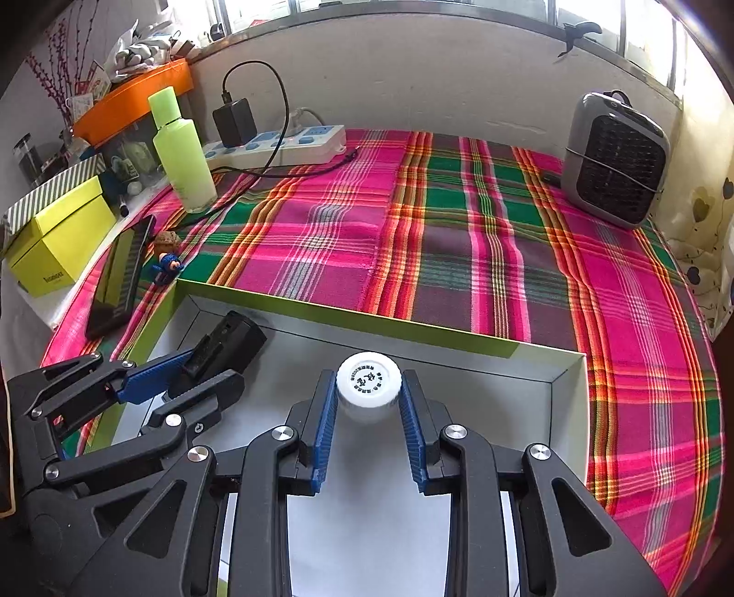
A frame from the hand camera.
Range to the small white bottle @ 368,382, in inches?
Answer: 4.3 in
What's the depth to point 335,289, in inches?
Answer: 7.2 in
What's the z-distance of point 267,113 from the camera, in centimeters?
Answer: 41.5 cm
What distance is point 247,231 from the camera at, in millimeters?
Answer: 232 mm
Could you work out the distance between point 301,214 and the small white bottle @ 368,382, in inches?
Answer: 6.8 in
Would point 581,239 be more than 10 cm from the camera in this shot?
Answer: yes
